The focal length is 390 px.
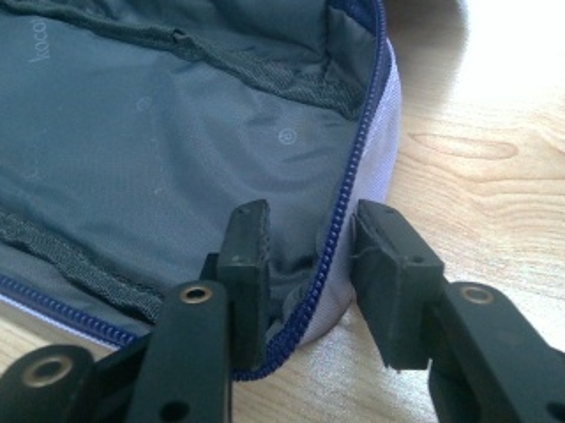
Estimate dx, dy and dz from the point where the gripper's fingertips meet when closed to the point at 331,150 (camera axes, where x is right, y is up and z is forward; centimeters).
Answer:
(0.6, 2.4, 0.2)

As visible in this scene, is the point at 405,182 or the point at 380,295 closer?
the point at 380,295

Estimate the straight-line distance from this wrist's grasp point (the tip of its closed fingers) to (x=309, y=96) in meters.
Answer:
0.048

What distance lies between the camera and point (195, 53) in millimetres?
155

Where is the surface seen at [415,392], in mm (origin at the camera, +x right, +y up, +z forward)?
(35, -48, 102)

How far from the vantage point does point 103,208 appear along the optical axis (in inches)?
4.42

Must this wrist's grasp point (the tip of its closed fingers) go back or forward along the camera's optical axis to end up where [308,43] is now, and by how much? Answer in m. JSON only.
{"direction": "forward", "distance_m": 0.023}

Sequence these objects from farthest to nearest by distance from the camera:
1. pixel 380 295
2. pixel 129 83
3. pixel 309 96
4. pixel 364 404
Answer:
pixel 129 83, pixel 309 96, pixel 364 404, pixel 380 295

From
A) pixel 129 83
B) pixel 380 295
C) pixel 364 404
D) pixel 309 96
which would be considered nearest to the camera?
pixel 380 295

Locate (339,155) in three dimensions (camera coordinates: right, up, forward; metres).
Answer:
(0.017, 0.016, 0.112)

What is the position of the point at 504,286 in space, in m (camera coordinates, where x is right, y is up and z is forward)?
(0.065, -0.022, 0.113)

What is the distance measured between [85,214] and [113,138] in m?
0.034

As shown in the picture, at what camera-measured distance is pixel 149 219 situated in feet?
0.354

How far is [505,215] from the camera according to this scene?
12.3 centimetres

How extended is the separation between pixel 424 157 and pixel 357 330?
0.215 feet

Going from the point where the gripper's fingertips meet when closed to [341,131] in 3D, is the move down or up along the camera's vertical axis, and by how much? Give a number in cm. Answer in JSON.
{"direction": "up", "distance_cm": 3.1}

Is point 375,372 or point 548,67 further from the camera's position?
point 548,67

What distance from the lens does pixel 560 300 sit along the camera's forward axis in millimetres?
110

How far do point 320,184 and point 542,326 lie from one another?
7.4cm

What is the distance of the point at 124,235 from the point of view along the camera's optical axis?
0.344 ft

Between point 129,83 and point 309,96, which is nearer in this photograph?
point 309,96

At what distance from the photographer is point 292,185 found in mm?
107

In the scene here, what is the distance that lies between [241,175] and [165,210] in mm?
24

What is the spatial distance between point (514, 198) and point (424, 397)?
70 millimetres

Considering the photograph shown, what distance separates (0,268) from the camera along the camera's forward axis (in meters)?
0.099

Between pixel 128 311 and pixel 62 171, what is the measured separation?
0.194ft

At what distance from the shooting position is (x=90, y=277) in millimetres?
99
